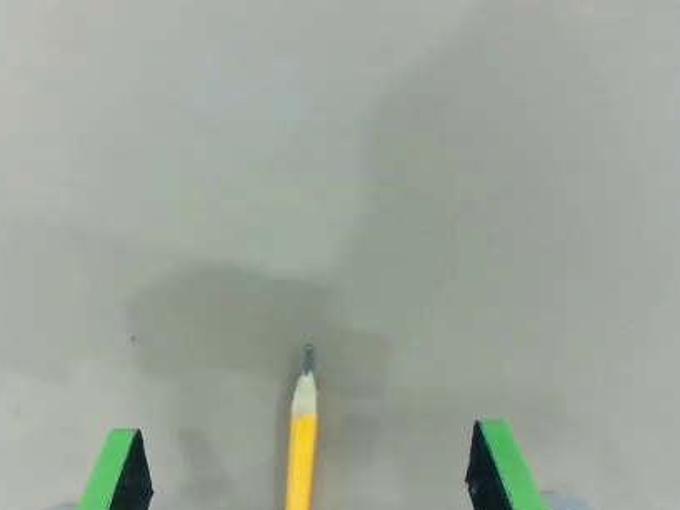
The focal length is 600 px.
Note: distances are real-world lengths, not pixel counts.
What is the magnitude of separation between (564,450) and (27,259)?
177mm

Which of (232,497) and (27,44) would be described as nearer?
(27,44)

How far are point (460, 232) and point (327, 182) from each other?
3.6 cm

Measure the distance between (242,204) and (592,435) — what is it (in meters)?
0.13

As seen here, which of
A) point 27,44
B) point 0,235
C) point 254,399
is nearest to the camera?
point 27,44

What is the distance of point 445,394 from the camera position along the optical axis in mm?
173

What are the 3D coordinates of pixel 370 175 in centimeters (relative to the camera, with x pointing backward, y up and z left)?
(-14.4, 1.9, -0.7)

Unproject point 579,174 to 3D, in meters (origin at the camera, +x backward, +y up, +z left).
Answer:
(-0.143, 0.020, -0.060)

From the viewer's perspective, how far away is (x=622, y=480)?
0.630 feet

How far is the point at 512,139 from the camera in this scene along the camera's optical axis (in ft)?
0.46

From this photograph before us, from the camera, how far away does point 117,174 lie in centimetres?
14.3

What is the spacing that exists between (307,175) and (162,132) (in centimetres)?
3.7

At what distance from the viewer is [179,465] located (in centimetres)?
18.8

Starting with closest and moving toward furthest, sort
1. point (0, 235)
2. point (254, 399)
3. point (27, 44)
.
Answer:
point (27, 44), point (0, 235), point (254, 399)

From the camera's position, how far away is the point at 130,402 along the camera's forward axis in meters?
0.18

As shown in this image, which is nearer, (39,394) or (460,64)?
(460,64)

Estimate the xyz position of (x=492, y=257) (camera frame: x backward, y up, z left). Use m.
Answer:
(-0.153, -0.001, -0.039)

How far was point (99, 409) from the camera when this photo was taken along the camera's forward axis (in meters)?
0.18

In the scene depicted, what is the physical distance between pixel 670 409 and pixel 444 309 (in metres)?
0.09

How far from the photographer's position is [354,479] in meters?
0.19

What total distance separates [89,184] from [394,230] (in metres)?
0.08

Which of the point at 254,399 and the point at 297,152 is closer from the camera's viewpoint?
the point at 297,152

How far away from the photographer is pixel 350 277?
156 mm
